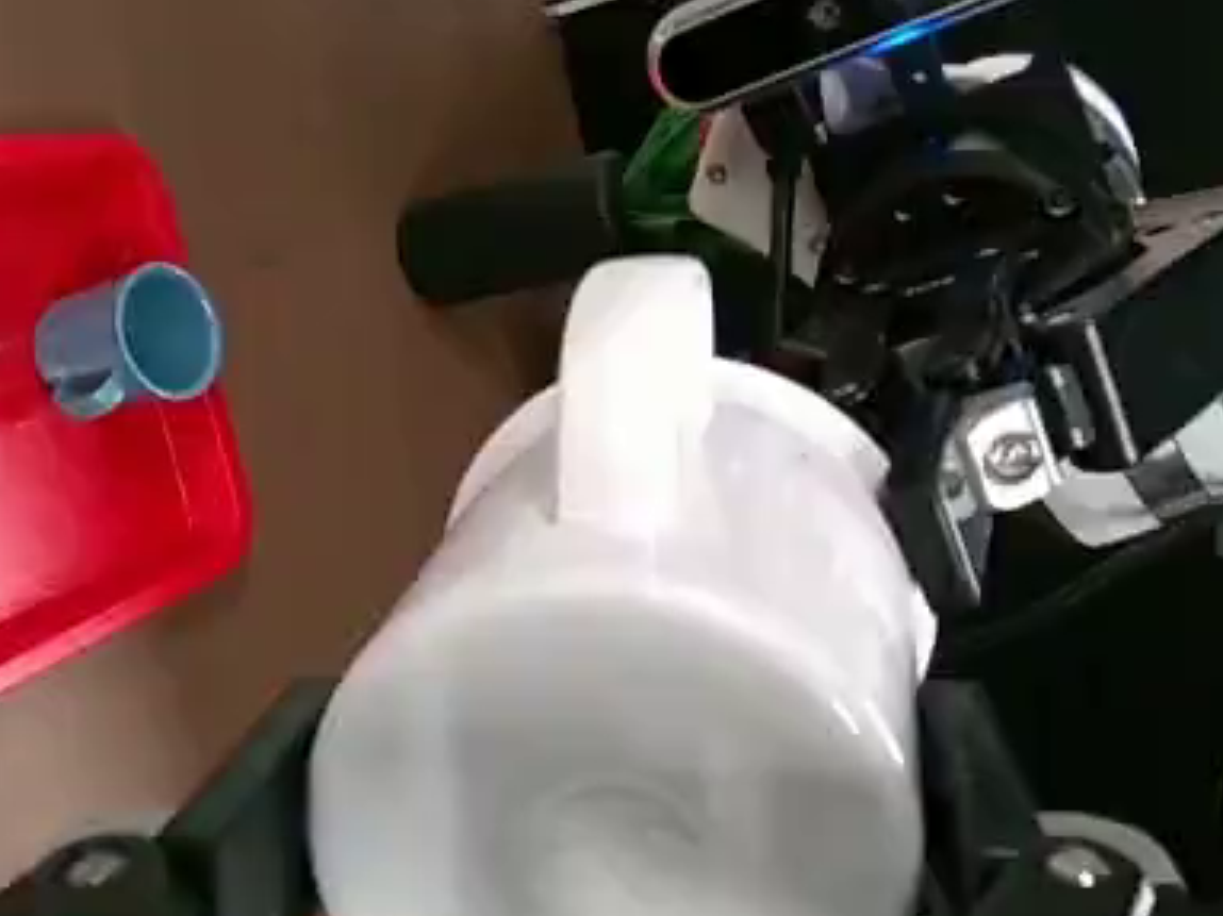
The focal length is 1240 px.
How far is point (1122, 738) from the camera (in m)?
1.298
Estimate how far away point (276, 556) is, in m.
0.808
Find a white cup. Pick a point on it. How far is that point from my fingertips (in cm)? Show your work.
Where the fingertips would meet: pixel (639, 719), depth ≈ 15.6 cm
White cup: pixel (617, 796), depth ≈ 12.0 cm
Ahead = object depth - fingertip depth = 12.0 - 15.6 = -3.6 cm
Right of the fingertips ≈ 0.0 cm
Down from the fingertips ≈ -0.4 cm
Distance = √(ahead² + right² + down²) = √((-3.6)² + 0.0² + (-0.4)²) = 3.6 cm
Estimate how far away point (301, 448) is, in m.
0.852
